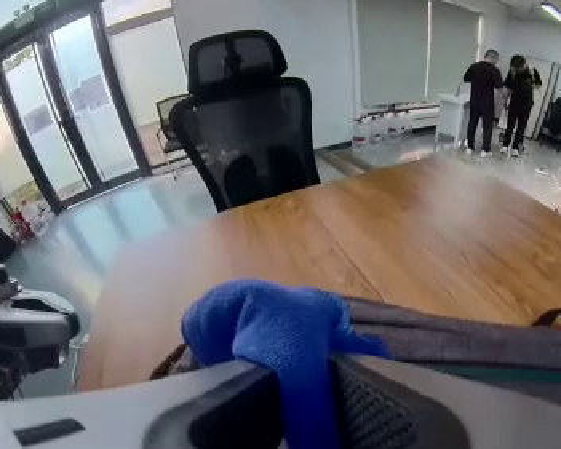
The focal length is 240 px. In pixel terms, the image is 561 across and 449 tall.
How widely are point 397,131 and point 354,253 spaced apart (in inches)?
164.65

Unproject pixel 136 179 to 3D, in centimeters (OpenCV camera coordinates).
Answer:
(-219.7, -68.6, 343.2)

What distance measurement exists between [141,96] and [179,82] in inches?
21.90

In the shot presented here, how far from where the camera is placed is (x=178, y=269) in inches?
17.48

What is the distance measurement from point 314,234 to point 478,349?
0.363m

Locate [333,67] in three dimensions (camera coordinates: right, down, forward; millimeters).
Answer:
(733, -2334, 3174)

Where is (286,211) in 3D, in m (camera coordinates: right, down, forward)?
(0.014, -0.029, 0.543)

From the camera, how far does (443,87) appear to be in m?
3.754

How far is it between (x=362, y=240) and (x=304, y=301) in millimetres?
349

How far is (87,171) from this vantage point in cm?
308.7

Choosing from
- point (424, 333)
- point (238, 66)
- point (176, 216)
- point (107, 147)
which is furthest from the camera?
point (107, 147)

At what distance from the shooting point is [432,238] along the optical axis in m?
0.390

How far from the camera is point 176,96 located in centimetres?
300.2

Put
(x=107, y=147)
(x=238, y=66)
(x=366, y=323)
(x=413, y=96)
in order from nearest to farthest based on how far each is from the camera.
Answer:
(x=366, y=323)
(x=238, y=66)
(x=107, y=147)
(x=413, y=96)

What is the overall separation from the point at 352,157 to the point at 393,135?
3.654 feet

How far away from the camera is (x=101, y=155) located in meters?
3.100

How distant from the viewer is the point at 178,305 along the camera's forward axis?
0.370m

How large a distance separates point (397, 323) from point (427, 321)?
0.074 ft

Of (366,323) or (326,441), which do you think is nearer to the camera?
(326,441)

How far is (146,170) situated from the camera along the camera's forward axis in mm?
3398

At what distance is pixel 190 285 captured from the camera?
1.323 ft

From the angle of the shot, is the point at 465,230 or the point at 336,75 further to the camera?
the point at 336,75

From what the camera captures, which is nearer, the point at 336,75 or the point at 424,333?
the point at 424,333
